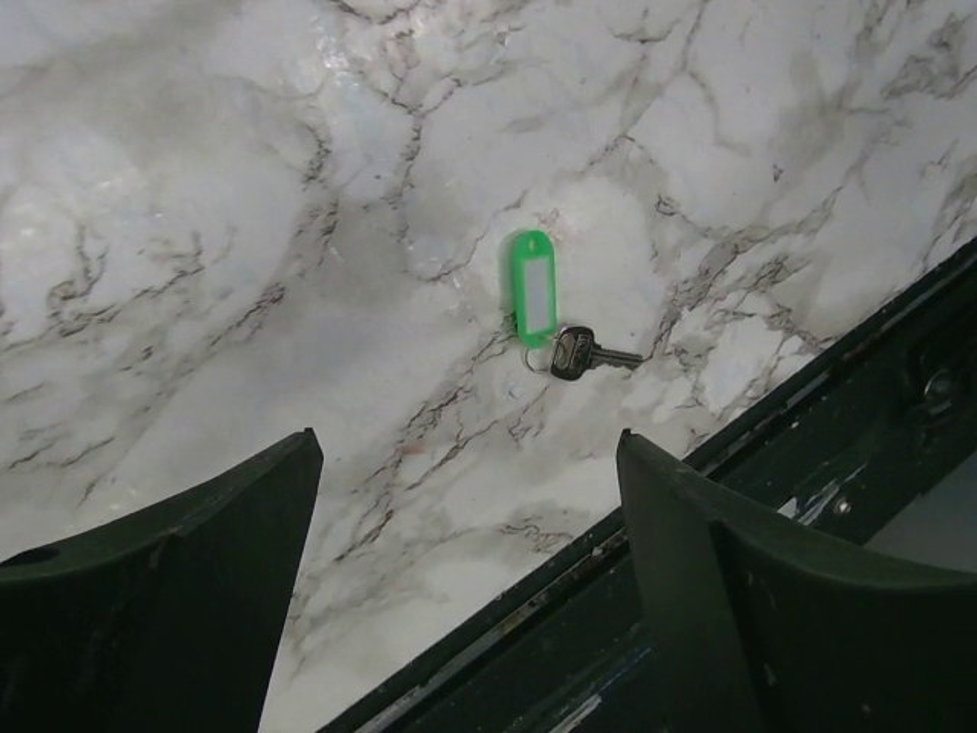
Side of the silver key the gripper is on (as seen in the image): left
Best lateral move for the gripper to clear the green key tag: left.
